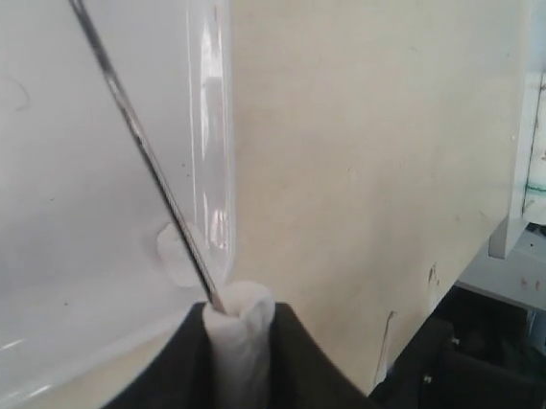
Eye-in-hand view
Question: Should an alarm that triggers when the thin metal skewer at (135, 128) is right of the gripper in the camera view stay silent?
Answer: yes

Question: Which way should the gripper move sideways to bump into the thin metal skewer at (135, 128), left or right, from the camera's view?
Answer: left

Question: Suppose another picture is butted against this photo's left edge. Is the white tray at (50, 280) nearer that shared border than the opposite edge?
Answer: yes

